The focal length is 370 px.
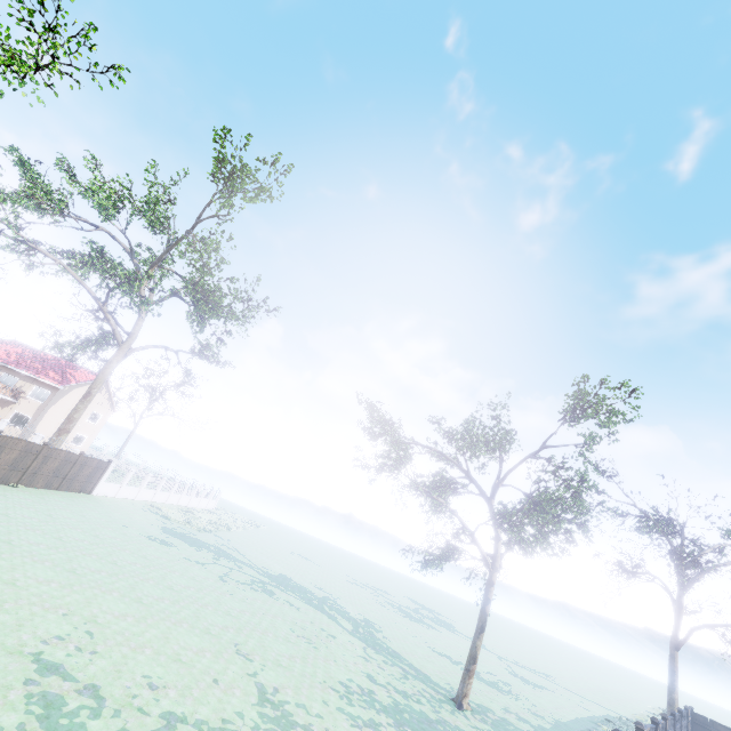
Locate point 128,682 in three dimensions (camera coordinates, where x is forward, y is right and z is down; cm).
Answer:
(795, -516, 690)

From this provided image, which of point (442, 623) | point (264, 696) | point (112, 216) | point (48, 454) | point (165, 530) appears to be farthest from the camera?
point (442, 623)

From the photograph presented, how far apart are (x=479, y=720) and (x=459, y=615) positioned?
39947 millimetres

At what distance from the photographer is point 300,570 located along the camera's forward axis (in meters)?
32.5

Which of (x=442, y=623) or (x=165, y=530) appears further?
(x=442, y=623)

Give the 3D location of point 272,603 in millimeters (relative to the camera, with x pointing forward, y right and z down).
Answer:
(18094, -4608, 11789)

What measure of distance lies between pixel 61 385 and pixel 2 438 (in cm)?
2490

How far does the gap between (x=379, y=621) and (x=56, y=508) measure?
2063cm

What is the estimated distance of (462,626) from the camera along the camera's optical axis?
3900 centimetres

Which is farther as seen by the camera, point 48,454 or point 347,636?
point 48,454

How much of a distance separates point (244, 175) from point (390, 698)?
124 feet

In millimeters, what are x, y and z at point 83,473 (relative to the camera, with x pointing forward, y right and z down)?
(24953, -19222, 7369)

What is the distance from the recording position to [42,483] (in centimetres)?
2192

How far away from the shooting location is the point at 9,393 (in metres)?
38.7

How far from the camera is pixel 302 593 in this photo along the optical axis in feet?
75.1

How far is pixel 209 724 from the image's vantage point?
768 cm

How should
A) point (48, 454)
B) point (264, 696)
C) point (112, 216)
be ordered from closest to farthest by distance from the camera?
point (264, 696), point (48, 454), point (112, 216)

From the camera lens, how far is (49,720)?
6.19 meters

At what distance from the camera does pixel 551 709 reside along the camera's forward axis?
66.7ft

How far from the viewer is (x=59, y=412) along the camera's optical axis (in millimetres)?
40438

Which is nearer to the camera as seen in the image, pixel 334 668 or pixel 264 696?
pixel 264 696

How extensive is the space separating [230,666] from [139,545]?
37.0 feet

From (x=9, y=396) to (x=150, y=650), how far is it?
138ft
